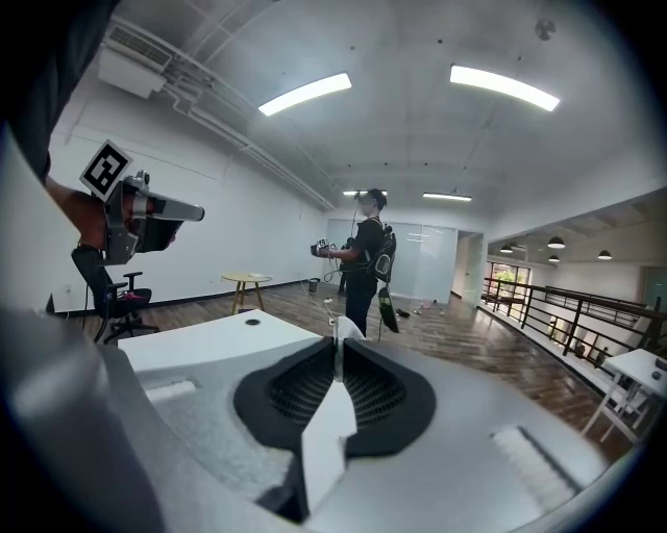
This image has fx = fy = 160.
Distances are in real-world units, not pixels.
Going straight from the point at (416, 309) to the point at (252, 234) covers 3.75 meters.
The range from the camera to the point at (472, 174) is 2.79 meters.
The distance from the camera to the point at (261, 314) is 0.62 meters.
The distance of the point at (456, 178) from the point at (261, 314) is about 4.66 meters.
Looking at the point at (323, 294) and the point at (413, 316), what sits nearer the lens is the point at (413, 316).
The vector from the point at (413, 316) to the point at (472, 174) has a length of 3.62 meters.
